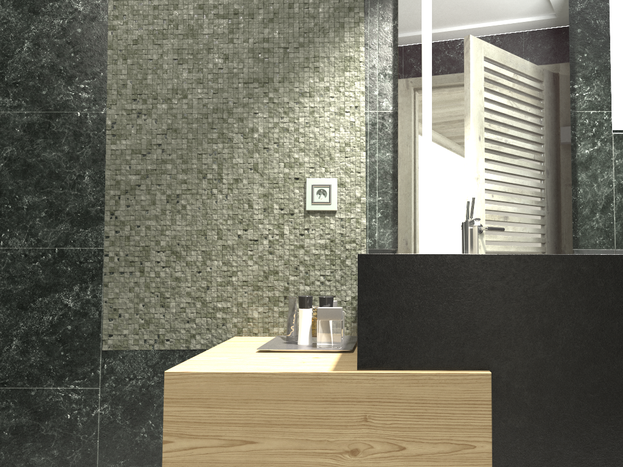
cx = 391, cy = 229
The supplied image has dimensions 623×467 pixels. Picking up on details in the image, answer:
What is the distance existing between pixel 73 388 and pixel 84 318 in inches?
10.8

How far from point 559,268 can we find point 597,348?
0.24 meters

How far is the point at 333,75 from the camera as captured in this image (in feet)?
7.03

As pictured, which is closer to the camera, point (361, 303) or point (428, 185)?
point (361, 303)

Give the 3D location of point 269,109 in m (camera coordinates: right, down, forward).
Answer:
(-0.49, -0.48, 2.14)

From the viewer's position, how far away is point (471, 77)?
2.10 meters

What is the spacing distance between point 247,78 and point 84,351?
4.14 ft

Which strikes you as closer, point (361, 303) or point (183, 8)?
point (361, 303)

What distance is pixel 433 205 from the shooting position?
6.80 ft

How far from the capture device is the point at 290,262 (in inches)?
82.9

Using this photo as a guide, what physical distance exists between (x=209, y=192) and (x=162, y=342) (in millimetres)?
620

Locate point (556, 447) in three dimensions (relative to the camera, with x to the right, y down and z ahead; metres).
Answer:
(0.45, 0.60, 1.46)

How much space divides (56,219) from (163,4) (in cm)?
97

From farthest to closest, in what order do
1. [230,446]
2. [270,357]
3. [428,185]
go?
1. [428,185]
2. [270,357]
3. [230,446]

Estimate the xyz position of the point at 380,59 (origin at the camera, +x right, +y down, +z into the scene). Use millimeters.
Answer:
(-42, -687, 2151)

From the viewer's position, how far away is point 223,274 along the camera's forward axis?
82.9 inches

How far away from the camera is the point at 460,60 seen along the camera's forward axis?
6.90ft

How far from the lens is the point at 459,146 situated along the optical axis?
2083mm

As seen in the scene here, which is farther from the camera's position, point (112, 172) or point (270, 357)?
point (112, 172)

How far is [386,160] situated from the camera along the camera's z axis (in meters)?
2.13

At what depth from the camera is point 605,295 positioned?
148 cm

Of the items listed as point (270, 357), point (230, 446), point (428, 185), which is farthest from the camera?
point (428, 185)

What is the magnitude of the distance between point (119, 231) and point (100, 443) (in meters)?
0.83
